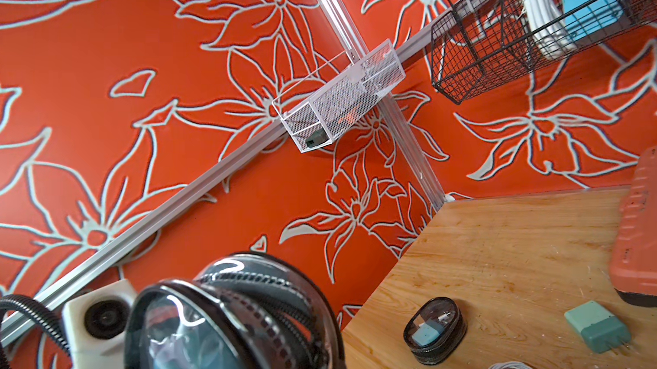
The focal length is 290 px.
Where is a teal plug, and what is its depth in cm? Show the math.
Pixel: (603, 333)
Endpoints: (582, 338), (613, 314)
Size in pixels = √((613 − 582)² + (338 − 314)²) = 39 px
Real size ≈ 4.3 cm
Depth = focal length × real size / size in pixels = 290 × 4.3 / 39 = 32.0 cm
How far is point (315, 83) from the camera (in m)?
0.705
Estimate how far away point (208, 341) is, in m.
0.084
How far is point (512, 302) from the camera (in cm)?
46.1
